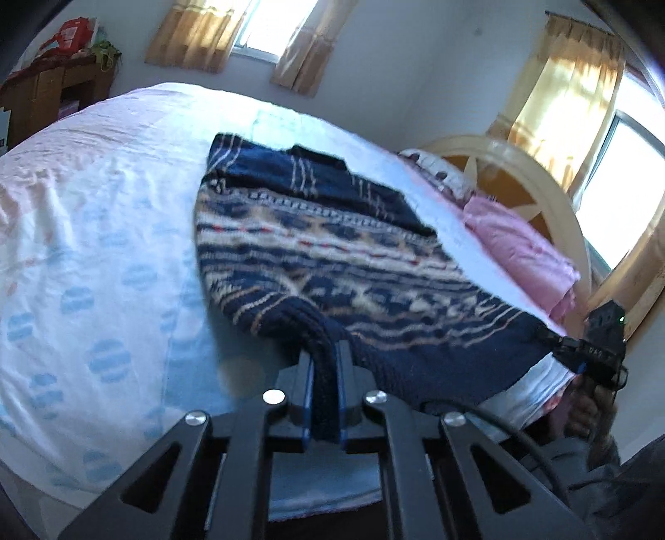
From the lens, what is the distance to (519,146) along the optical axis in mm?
1029

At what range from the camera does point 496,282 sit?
0.549 m

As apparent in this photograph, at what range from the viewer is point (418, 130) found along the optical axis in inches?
73.45

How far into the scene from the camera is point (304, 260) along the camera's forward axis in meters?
0.248

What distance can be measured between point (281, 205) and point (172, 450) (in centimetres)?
30.8

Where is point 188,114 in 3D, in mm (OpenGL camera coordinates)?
(-364, 451, -498)

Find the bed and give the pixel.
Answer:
(103, 249)

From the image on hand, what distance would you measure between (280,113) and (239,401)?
45.64 inches

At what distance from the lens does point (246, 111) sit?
71.3 centimetres

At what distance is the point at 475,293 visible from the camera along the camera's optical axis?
0.374 m

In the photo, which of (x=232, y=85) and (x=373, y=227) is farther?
(x=232, y=85)

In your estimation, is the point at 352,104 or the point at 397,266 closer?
the point at 397,266

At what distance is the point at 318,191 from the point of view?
39.0cm

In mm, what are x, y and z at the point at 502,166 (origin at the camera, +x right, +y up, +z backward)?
(1059, 696, -1127)

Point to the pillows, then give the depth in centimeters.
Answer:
(516,245), 70.9 centimeters

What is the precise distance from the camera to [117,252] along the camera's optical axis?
0.160m

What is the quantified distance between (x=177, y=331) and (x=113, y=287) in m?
0.065

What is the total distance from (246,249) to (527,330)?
1.157 feet

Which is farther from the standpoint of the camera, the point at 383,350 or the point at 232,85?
the point at 232,85
